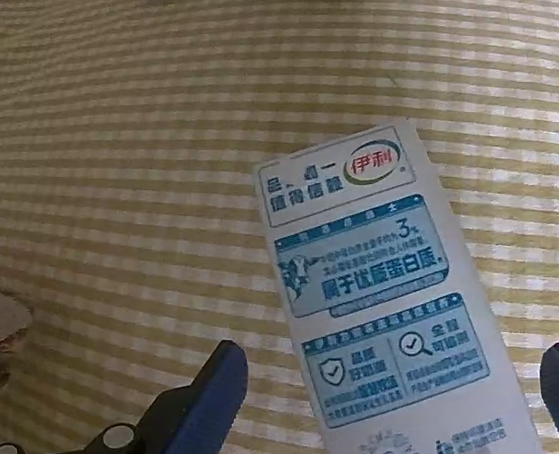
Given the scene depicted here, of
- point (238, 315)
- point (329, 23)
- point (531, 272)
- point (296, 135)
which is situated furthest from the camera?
point (329, 23)

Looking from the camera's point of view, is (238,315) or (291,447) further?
(238,315)

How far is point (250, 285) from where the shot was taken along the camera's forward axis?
160 mm

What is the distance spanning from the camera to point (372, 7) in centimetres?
19.6

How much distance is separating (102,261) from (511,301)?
165 mm

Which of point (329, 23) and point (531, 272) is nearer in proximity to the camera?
point (531, 272)

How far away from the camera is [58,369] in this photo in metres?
0.172

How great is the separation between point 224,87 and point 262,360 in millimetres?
123

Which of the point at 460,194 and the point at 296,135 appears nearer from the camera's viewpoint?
the point at 460,194

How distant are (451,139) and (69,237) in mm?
176

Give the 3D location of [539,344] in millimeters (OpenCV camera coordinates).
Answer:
(84, 40, 123)

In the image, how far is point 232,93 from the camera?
7.73 inches

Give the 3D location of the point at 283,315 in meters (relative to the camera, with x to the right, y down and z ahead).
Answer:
(0.001, 0.031, 0.152)

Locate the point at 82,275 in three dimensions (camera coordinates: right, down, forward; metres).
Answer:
(-0.090, 0.021, 0.184)

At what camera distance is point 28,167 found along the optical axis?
0.225 metres

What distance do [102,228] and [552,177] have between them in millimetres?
190

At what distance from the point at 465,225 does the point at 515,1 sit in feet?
0.423

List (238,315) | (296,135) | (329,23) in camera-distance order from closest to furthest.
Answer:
(238,315), (296,135), (329,23)

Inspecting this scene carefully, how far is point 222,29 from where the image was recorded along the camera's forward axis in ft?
0.712

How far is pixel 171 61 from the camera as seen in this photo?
0.218 metres

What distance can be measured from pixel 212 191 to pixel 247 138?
0.027 meters

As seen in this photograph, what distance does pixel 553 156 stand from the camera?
0.144 meters

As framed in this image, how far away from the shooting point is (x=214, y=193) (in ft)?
0.587
